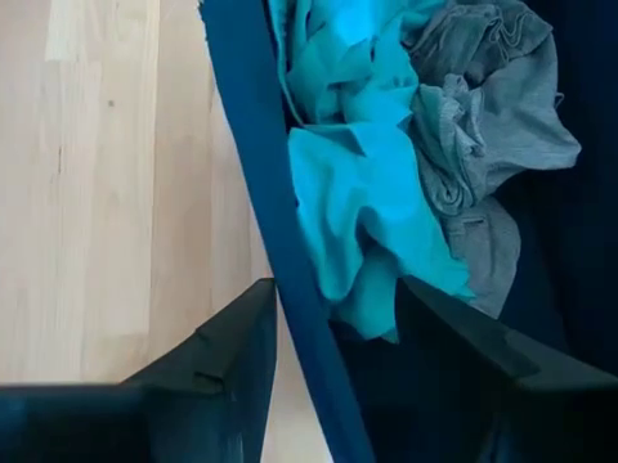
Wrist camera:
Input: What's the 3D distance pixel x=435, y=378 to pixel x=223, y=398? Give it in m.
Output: 0.05 m.
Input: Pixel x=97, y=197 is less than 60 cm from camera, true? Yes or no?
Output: Yes.
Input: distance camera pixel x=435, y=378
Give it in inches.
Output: 3 in.
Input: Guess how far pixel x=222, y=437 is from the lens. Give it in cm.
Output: 6 cm.
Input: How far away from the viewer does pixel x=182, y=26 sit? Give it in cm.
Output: 40 cm.
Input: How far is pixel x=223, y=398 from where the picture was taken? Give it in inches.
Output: 2 in.
